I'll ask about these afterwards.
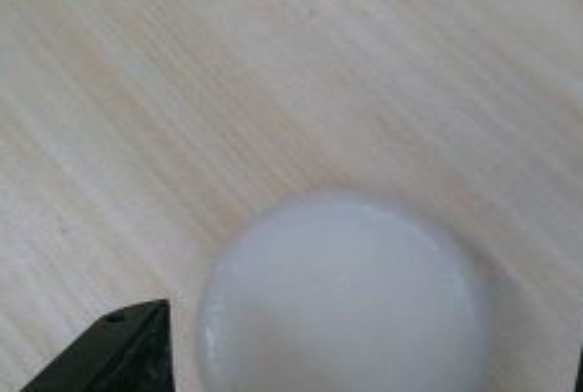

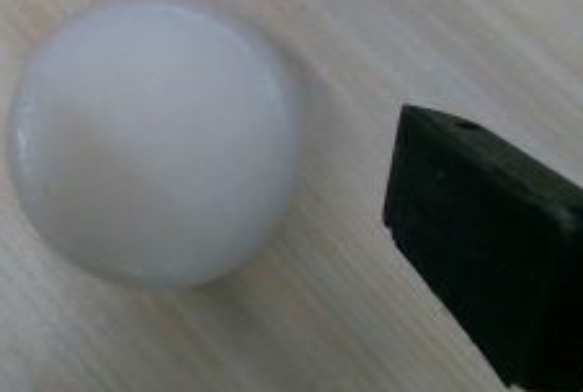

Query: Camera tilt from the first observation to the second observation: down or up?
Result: down
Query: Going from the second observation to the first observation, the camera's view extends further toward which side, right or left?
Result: left
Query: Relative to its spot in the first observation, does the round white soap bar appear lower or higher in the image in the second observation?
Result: higher
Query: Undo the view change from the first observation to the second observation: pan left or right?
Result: left
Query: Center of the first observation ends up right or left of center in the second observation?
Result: left
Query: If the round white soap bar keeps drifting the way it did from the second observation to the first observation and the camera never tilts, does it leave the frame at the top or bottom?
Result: bottom
